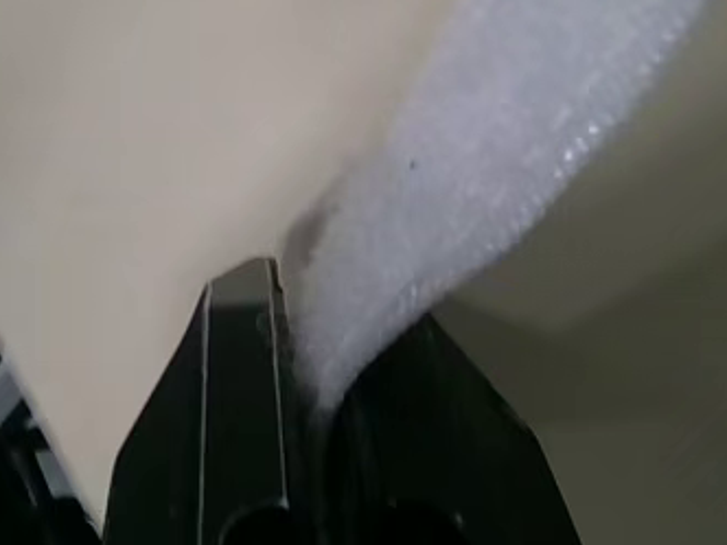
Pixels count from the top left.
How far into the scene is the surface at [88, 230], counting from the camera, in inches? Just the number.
5.0
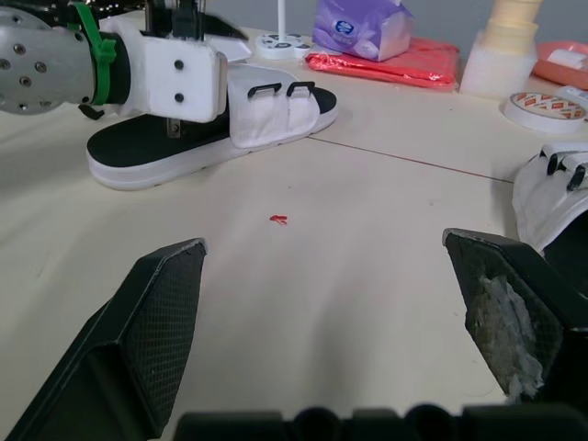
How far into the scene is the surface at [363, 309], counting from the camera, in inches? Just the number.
8.3
